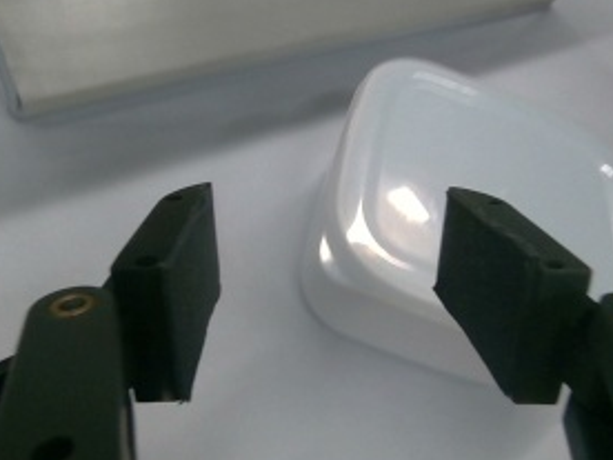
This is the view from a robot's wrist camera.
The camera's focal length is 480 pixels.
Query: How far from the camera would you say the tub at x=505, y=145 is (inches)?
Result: 7.6
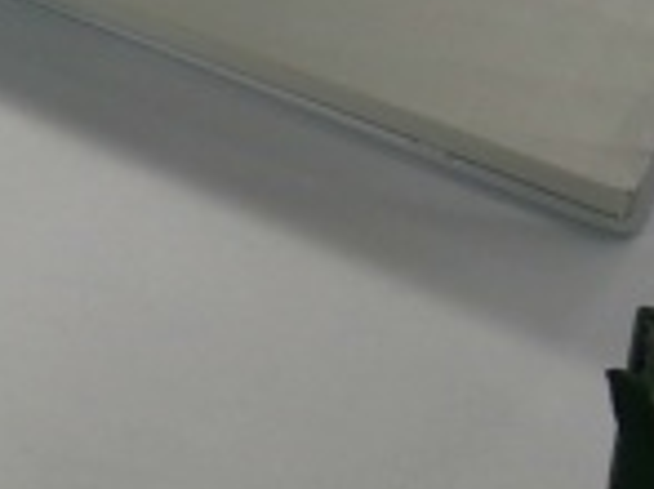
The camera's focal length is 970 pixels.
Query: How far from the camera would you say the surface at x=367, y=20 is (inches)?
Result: 12.4
